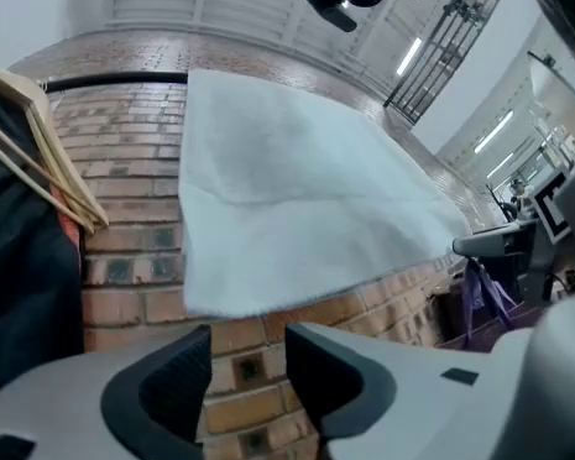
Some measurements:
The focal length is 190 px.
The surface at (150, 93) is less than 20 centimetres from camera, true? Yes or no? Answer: no
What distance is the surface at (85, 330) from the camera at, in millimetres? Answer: 146 millimetres
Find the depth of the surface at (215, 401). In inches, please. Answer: 7.6 inches
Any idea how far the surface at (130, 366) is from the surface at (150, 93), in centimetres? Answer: 85.8 centimetres
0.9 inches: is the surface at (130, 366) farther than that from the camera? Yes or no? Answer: yes
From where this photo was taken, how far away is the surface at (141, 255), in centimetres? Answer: 24.4 centimetres
